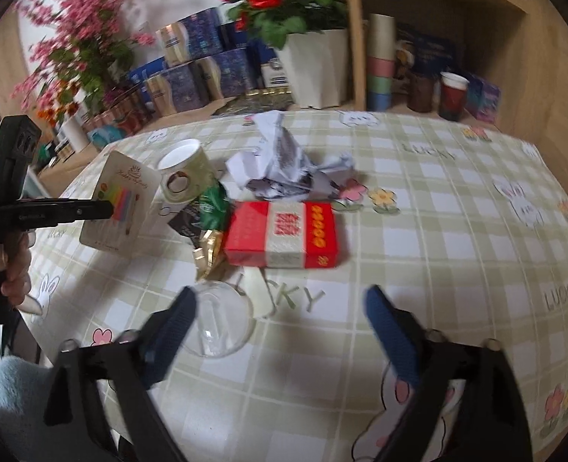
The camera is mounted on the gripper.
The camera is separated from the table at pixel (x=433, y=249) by 188 mm.
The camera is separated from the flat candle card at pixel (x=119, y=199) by 202 mm.
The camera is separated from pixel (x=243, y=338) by 164 mm.
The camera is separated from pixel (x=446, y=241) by 189 mm.
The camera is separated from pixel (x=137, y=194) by 217 mm.
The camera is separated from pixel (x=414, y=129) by 334 mm.
